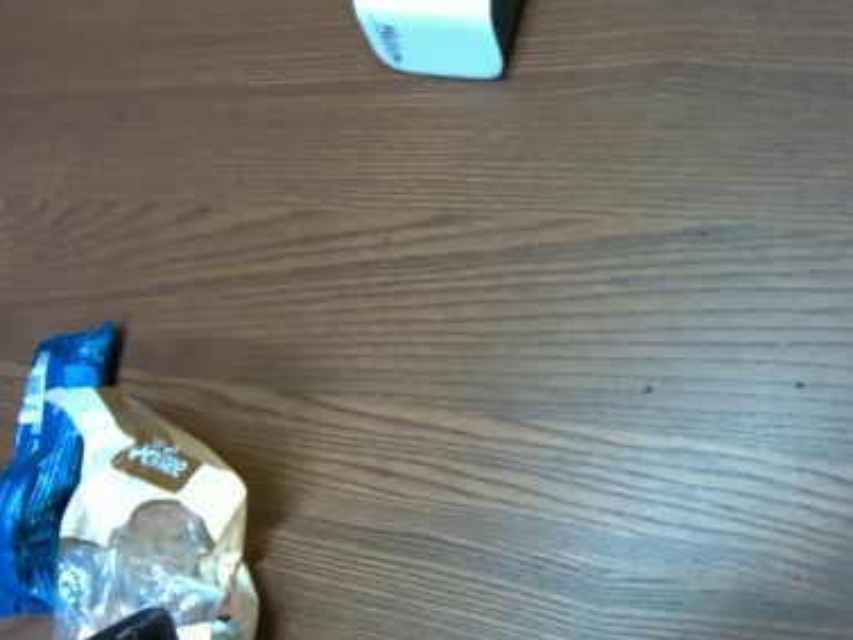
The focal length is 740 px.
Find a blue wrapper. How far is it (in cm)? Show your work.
Position in the image: (73, 362)
Endpoints: (4, 613), (78, 333)
Size in pixels = sqrt((78 - 4)**2 + (613 - 333)**2) = 290 px
True size ~ 18.0 cm
Distance = focal length * true size / size in pixels = 740 * 18.0 / 290 = 45.9 cm
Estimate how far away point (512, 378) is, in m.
0.420
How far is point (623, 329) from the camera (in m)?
0.409
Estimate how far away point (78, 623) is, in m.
0.401
